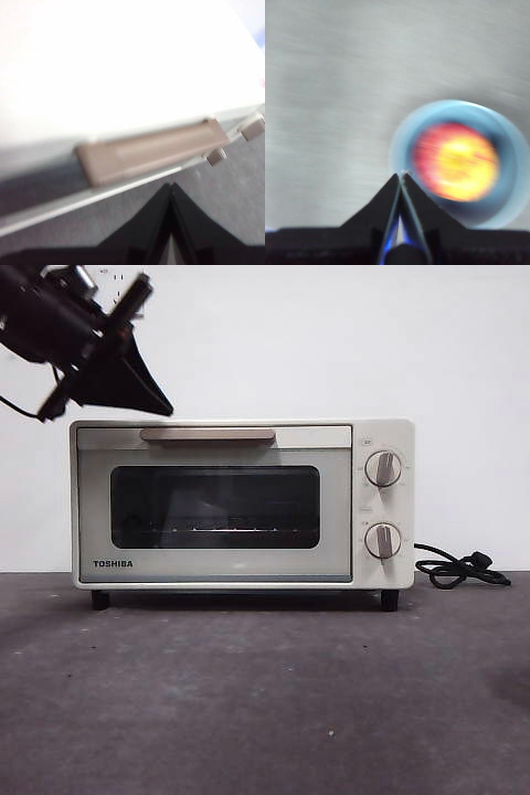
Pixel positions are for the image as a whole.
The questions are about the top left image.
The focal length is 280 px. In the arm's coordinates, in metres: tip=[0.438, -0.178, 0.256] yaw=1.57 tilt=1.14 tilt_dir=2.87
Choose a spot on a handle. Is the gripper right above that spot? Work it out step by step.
Handle: pixel (154, 150)
Going straight down, the gripper lands at: (137, 231)
Error right in the picture ~ 0.011 m
Error up in the picture ~ 0.062 m
Picture right, in the arm's axes = (cos(yaw), sin(yaw)) = (cos(1.57), sin(1.57)) = (0.001, 1.000)
Picture up, in the arm's axes = (-sin(yaw), cos(yaw)) = (-1.000, 0.001)
Move = error right * picture right + error up * picture up = 0.011 * (0.001, 1.000) + 0.062 * (-1.000, 0.001) = (-0.062, 0.011) m
Target = tip + move = (0.438, -0.178) + (-0.062, 0.011) = (0.376, -0.167) m
Length of the move = sqrt((-0.062)**2 + 0.011**2) = 0.063 m
Lined up (within 0.02 m)? 0.063 >= 0.02, so no
